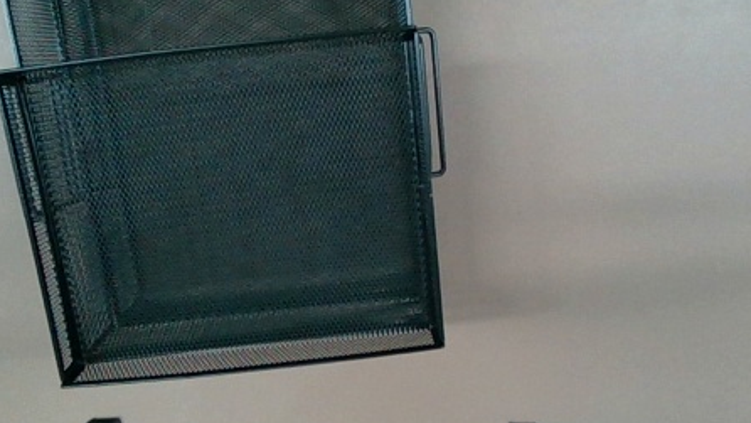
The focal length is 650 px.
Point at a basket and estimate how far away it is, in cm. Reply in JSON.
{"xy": [253, 5], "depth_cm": 51.3}
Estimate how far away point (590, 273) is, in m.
0.564
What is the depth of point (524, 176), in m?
0.546
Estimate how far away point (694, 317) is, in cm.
57.3
